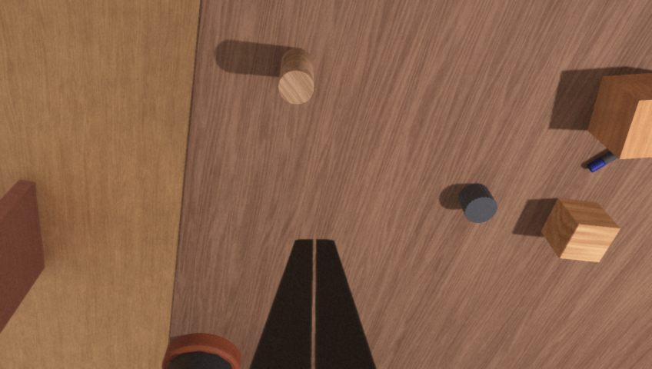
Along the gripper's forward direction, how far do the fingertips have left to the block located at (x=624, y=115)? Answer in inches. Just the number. 8.3
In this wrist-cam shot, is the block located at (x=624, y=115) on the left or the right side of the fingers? right
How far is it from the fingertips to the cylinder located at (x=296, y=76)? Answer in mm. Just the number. 199
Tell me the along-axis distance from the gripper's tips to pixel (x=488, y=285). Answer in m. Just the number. 0.243
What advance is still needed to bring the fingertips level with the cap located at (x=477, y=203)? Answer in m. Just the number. 0.223
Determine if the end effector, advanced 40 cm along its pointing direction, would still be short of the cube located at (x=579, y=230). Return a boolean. False
